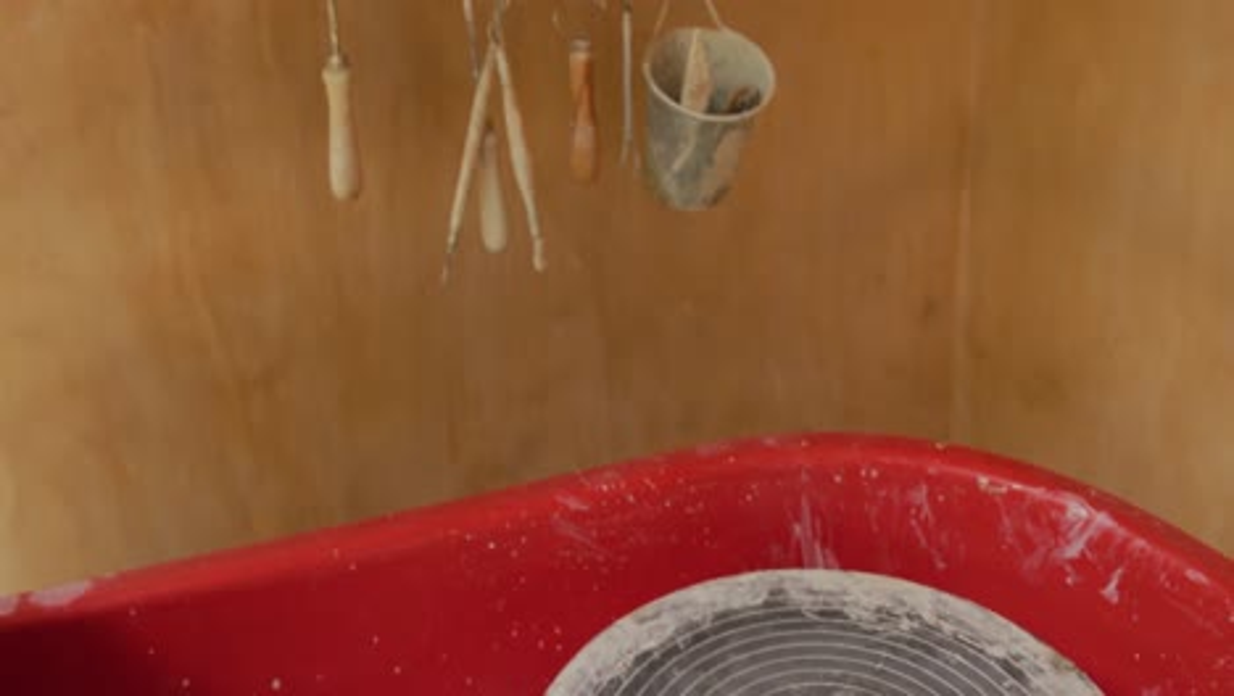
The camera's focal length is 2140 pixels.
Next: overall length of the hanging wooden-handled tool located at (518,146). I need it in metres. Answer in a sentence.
The length of the hanging wooden-handled tool located at (518,146) is about 0.16 m.
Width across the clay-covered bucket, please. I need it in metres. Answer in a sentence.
The physical width of the clay-covered bucket comes out to 0.07 m.
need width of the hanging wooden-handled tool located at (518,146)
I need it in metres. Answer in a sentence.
From the image, the width of the hanging wooden-handled tool located at (518,146) is estimated at 0.01 m.
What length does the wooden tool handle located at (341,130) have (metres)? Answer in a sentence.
The real-world length of the wooden tool handle located at (341,130) comes to approximately 0.09 m.
